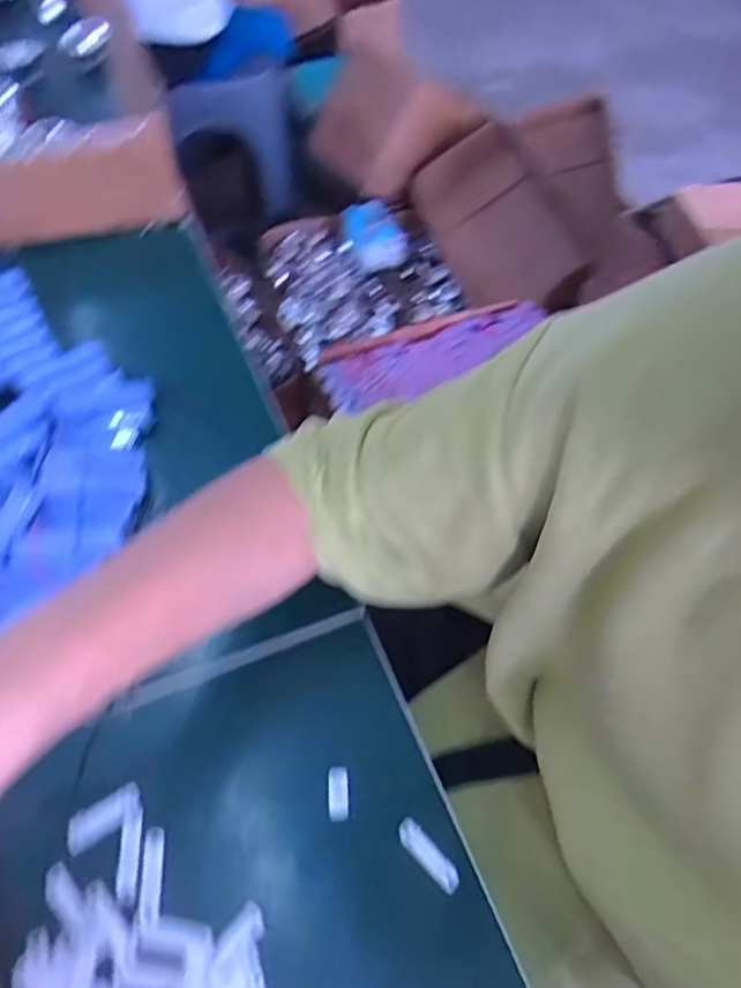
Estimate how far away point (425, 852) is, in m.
0.351
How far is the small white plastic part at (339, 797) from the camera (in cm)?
36.7
